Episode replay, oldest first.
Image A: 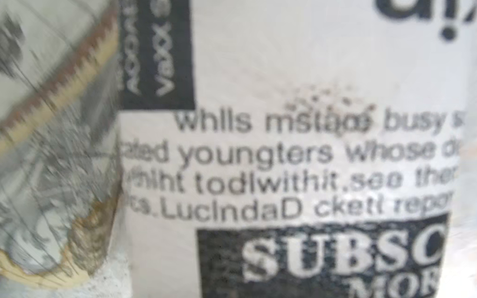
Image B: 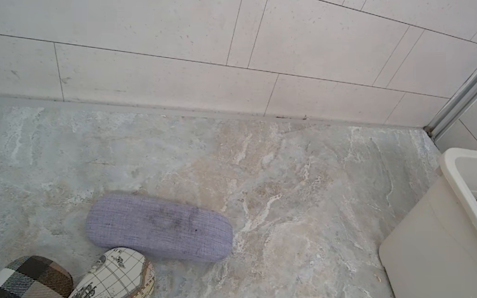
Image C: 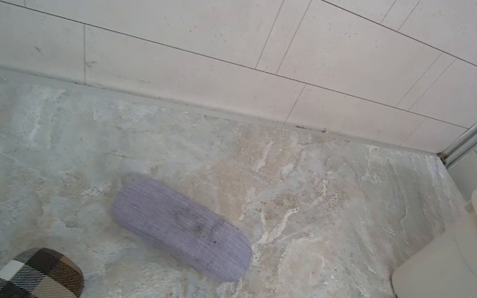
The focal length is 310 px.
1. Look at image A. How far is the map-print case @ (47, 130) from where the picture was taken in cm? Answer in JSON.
{"value_cm": 13.3}
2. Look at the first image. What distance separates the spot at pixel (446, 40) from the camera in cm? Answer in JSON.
{"value_cm": 5.0}
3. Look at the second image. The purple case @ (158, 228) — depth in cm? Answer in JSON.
{"value_cm": 34.5}
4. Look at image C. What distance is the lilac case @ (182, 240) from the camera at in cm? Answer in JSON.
{"value_cm": 32.6}
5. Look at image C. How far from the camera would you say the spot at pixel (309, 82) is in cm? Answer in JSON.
{"value_cm": 53.6}
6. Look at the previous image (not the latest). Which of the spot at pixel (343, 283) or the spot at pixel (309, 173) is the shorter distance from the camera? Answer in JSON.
{"value": "spot at pixel (343, 283)"}
